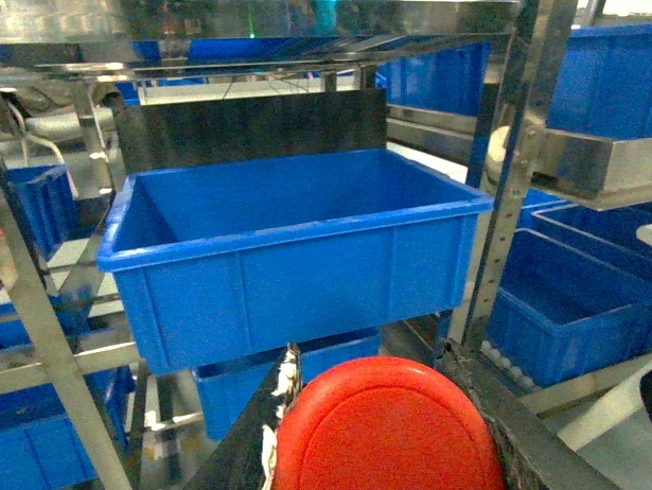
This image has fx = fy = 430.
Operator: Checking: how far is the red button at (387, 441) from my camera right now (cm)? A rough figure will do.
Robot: The camera is 7 cm from the red button at (387, 441).
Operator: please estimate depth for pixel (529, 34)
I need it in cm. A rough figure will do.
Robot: Looks like 58 cm.
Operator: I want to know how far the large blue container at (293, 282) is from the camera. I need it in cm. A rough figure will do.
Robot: Approximately 51 cm.
